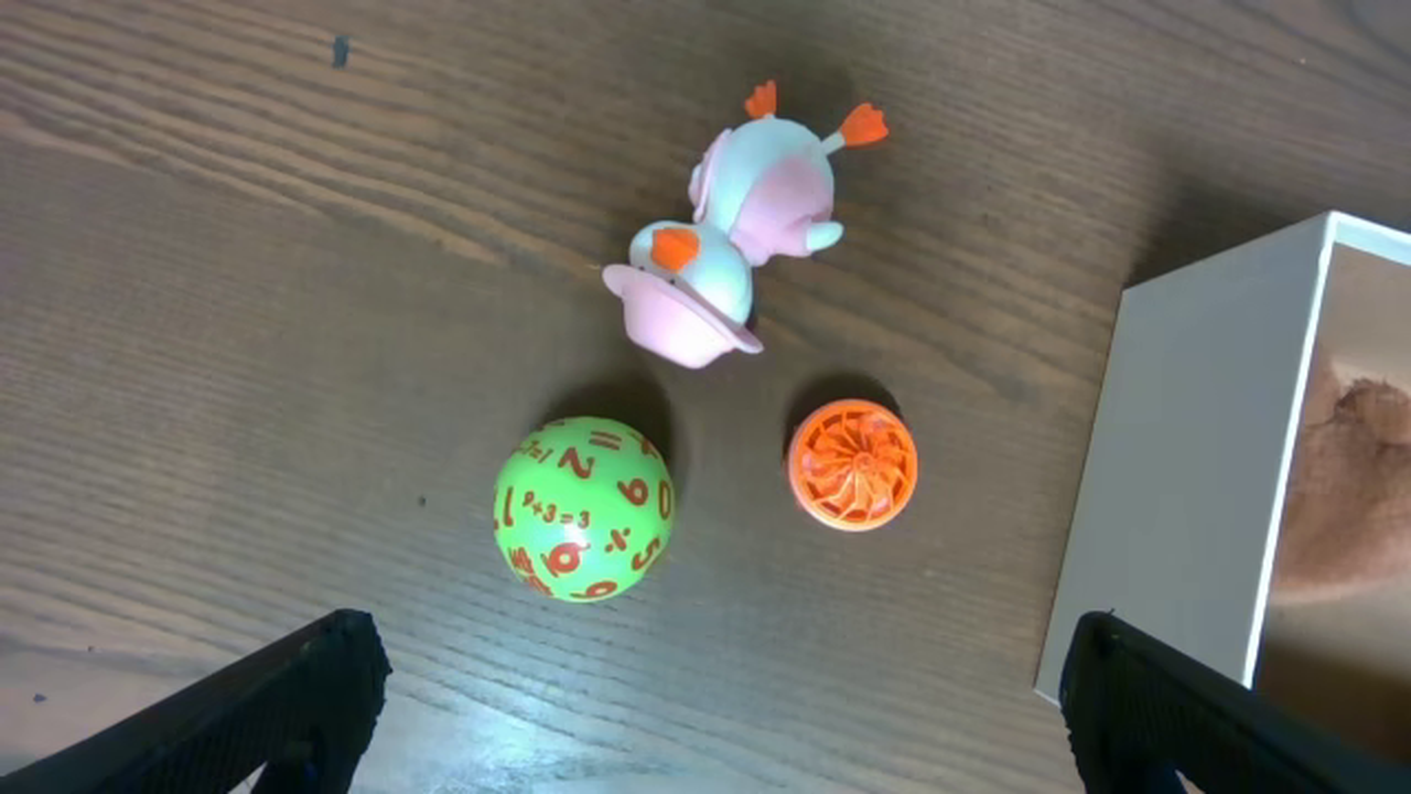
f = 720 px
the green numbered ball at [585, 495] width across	2.4 inches
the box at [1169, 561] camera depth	9.8 inches
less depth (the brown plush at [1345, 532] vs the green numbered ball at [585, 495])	The green numbered ball
